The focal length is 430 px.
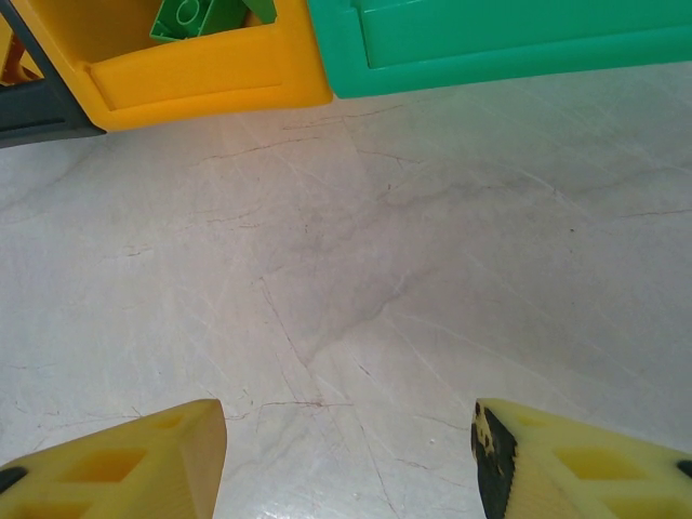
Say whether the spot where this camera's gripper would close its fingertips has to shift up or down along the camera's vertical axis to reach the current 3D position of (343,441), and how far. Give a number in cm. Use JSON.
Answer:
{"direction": "down", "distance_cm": 3.3}

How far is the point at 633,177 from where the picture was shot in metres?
0.133

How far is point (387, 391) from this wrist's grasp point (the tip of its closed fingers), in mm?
65

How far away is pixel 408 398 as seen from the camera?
15.1 centimetres

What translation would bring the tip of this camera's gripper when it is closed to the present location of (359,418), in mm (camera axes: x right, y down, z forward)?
(5, 24, 65)

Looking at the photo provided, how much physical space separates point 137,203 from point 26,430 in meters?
0.142

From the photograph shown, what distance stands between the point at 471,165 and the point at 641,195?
0.053 metres

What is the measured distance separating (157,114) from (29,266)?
14.9 cm

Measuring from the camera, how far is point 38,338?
24.1cm

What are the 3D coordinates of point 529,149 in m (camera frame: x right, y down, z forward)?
(0.065, -0.039, 0.147)

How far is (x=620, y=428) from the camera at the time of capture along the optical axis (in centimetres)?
12.5

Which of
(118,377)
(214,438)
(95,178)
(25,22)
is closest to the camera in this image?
(214,438)

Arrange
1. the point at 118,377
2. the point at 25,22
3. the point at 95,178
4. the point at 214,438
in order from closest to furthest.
the point at 214,438 → the point at 25,22 → the point at 118,377 → the point at 95,178

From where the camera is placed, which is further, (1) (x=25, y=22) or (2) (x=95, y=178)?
(2) (x=95, y=178)

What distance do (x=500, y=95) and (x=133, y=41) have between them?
16.6 centimetres

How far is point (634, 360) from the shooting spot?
12.6cm

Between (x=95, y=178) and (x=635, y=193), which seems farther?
(x=95, y=178)

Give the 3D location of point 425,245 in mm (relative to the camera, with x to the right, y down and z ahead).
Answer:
(31, -6, 157)

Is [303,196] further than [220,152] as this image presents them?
No

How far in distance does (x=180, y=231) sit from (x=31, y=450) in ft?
0.490

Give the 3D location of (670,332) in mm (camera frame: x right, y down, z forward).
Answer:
(97, 21, 123)

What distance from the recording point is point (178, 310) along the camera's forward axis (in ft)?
0.660

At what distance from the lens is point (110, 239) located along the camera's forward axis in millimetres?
228

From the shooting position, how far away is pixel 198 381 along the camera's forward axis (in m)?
0.191

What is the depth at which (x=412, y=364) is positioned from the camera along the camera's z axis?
0.153 meters

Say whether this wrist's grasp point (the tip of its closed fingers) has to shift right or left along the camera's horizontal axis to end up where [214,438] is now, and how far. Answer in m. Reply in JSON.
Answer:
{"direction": "left", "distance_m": 0.027}

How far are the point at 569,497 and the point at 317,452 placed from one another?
0.122 meters
